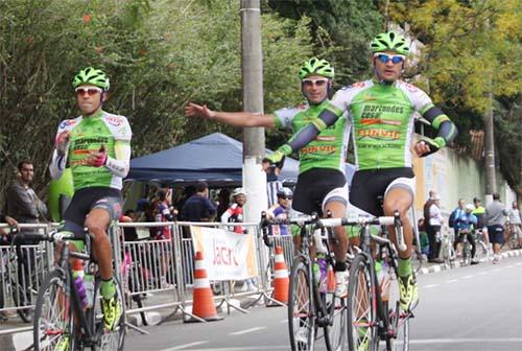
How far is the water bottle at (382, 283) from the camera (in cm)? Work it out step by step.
Endpoints: (381, 261), (388, 301)
Real span ≈ 28.9 cm
Span in the image = sqrt((388 - 381)^2 + (301 - 261)^2) = 41 px
Focal length ≈ 1350 px
Distance = focal length * real span / span in the image = 1350 * 28.9 / 41 = 951.6 cm
